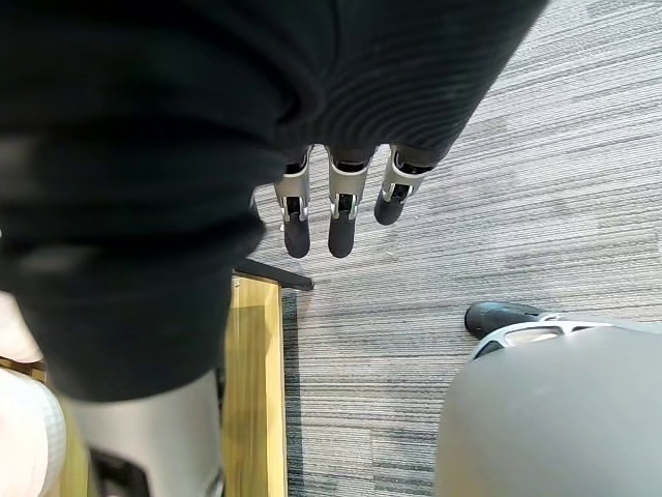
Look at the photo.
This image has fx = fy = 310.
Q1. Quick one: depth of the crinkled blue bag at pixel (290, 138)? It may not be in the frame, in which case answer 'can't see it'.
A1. can't see it

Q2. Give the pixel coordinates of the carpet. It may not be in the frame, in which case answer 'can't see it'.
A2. (538, 155)

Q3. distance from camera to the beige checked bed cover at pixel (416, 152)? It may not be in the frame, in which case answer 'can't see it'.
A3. can't see it

